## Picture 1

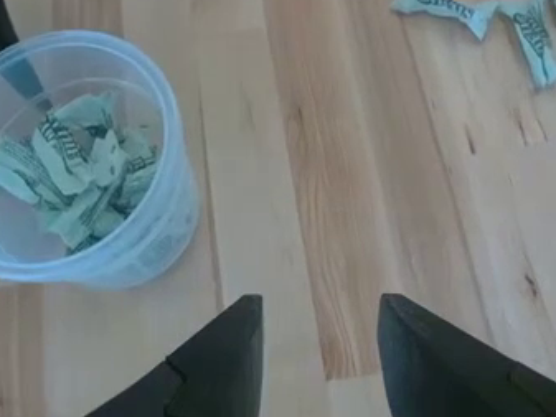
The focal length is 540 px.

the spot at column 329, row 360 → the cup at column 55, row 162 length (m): 0.153
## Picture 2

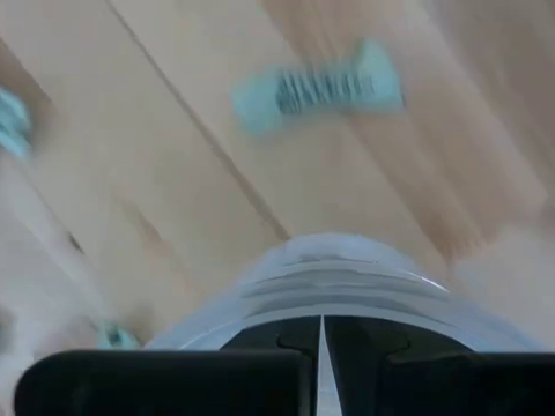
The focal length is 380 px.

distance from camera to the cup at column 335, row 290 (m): 0.086
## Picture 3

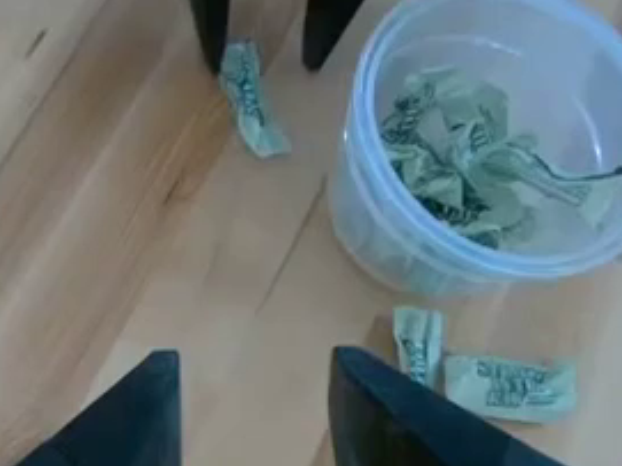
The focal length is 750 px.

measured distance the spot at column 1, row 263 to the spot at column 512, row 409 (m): 0.209
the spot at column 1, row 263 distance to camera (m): 0.277
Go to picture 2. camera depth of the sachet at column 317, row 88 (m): 0.138
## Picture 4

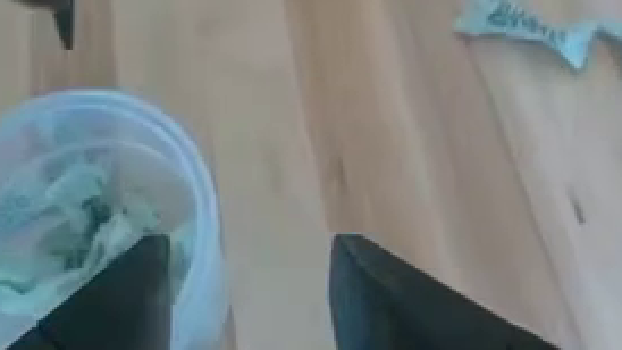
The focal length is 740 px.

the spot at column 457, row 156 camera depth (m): 0.319
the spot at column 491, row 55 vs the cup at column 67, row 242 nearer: cup at column 67, row 242
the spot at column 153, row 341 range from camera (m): 0.082
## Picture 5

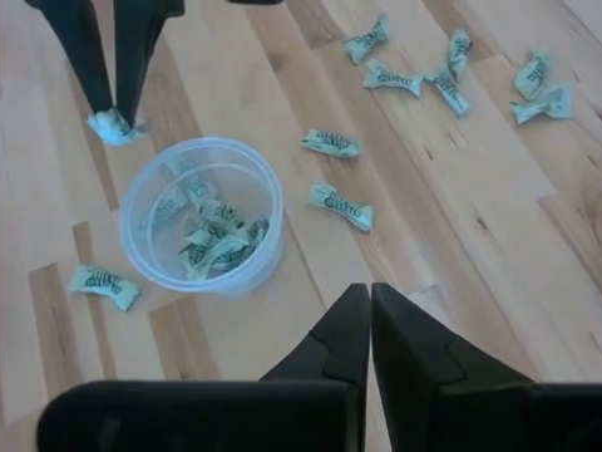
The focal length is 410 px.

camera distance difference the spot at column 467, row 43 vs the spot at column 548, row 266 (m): 0.076
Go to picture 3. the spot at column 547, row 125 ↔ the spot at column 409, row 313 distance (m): 0.086
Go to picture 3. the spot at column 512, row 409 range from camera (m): 0.304
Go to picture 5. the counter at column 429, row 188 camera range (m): 0.346
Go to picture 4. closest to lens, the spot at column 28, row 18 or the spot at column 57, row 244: spot at column 57, row 244
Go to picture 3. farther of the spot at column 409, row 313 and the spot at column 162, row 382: spot at column 409, row 313
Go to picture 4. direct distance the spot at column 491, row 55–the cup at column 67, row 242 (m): 0.199
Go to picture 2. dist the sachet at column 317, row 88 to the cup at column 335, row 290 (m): 0.081
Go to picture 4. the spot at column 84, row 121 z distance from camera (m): 0.249
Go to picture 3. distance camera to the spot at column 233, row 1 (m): 0.343
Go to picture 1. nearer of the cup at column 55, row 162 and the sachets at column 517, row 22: cup
